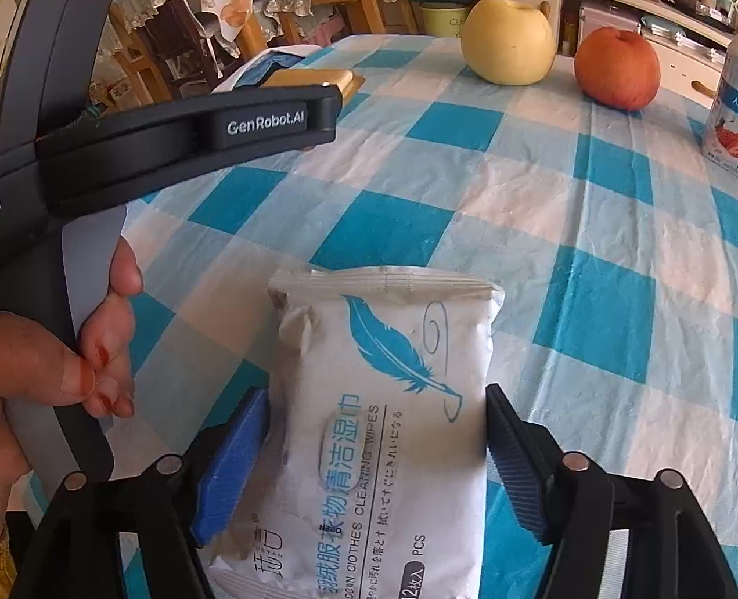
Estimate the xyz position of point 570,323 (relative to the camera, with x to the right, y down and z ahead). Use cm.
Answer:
(8.5, 1.0, 13.5)

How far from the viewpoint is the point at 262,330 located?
0.162 metres

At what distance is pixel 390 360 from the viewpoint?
4.45 inches

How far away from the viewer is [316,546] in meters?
0.088

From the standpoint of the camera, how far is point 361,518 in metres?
0.091

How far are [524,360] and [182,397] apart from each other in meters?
0.154

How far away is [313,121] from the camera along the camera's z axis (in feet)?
0.319

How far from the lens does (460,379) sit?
0.356ft

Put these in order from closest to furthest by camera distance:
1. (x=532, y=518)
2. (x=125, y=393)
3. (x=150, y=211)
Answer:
(x=532, y=518), (x=125, y=393), (x=150, y=211)

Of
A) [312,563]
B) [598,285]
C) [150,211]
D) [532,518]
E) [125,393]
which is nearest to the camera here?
[532,518]

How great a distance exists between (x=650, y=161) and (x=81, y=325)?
0.319 m

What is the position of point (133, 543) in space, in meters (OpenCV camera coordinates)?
(-0.114, 0.117, 0.113)

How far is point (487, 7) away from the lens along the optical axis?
196mm

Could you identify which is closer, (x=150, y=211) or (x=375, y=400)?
(x=375, y=400)

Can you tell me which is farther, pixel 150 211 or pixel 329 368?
pixel 150 211

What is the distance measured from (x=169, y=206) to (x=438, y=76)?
24.8 centimetres

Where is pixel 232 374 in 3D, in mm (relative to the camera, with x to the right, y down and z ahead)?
(-62, 34, 153)

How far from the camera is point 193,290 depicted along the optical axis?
7.27 inches

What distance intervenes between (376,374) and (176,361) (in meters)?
0.113

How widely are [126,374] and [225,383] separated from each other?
0.049 metres

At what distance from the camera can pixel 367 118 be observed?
24.3 cm

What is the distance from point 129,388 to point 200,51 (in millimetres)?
1406

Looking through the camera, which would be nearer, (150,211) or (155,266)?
(155,266)
